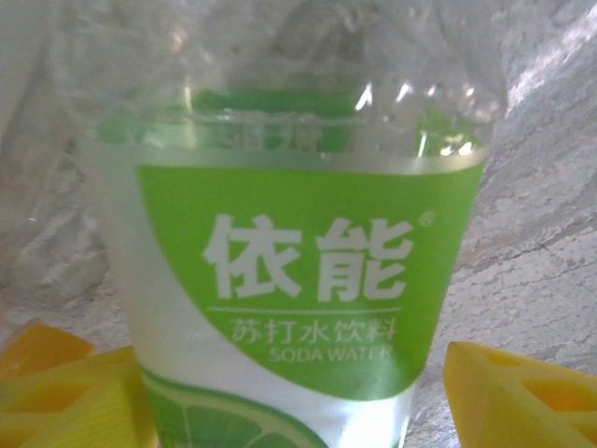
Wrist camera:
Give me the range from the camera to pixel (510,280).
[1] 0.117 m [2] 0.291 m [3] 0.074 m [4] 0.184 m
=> [1]
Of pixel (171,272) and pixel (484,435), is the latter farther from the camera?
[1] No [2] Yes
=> [2]
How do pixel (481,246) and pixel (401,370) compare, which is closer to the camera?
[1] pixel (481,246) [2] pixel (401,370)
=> [2]
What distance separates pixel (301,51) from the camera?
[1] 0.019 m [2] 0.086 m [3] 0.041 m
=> [2]
